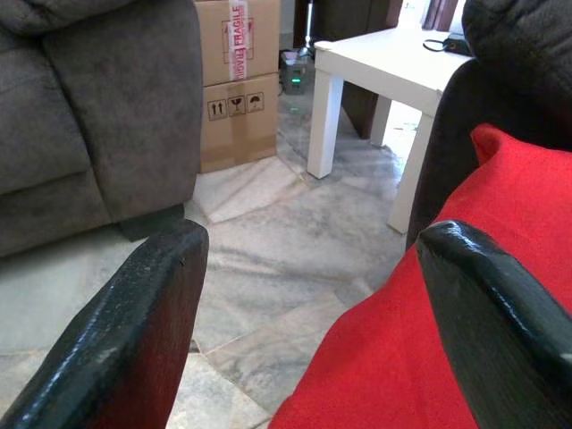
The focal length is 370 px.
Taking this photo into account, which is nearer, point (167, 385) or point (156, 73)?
point (167, 385)

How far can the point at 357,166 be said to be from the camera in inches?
42.49

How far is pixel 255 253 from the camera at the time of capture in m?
0.82

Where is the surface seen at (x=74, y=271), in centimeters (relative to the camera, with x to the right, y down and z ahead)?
(-45.0, 11.8, 76.0)

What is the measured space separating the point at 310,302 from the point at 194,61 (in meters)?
0.51

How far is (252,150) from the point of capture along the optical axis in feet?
3.44

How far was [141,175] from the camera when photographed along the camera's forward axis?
0.70 metres

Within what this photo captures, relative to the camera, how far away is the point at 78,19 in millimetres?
494

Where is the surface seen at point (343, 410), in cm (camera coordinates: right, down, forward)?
(4.7, 16.4, 30.2)

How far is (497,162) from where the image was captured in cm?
28.9

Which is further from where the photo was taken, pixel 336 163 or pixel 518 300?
pixel 336 163

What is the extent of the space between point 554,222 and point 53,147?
0.66m

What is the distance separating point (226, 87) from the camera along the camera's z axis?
2.972ft

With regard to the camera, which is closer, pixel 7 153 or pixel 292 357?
pixel 7 153

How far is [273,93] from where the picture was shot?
983mm

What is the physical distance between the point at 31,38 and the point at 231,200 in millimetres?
527

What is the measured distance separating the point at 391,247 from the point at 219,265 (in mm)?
399

